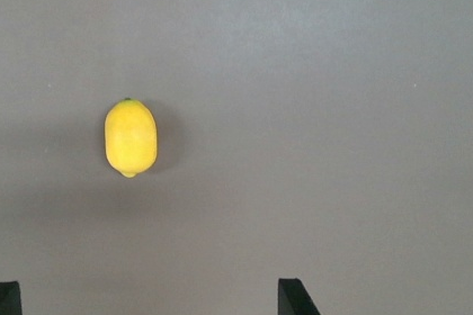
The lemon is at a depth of 19.1 in.
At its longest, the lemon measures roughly 3.5 in.
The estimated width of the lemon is 2.2 in.
